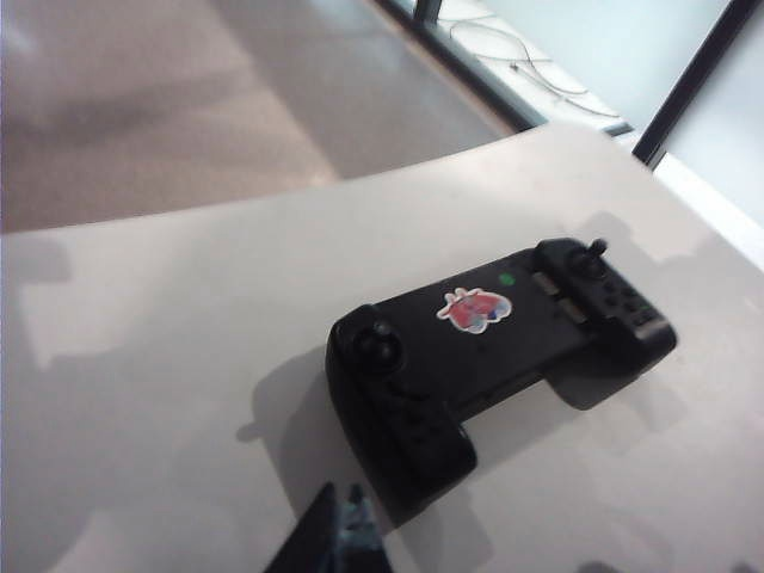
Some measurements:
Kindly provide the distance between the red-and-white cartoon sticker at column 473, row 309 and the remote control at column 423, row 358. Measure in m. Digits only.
0.056
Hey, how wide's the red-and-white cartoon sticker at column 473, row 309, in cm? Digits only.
3.5
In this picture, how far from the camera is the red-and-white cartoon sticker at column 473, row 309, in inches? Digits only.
13.2
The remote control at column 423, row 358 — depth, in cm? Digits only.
29.7
